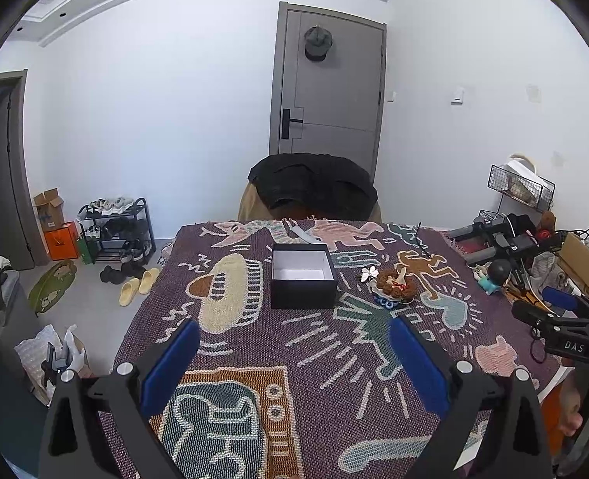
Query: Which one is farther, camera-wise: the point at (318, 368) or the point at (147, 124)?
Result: The point at (147, 124).
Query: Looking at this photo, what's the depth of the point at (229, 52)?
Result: Around 1.29 meters.
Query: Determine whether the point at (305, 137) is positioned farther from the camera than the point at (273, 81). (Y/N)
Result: Y.
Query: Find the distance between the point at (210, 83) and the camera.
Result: Around 1.39 meters.
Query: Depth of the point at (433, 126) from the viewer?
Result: Around 1.13 meters.
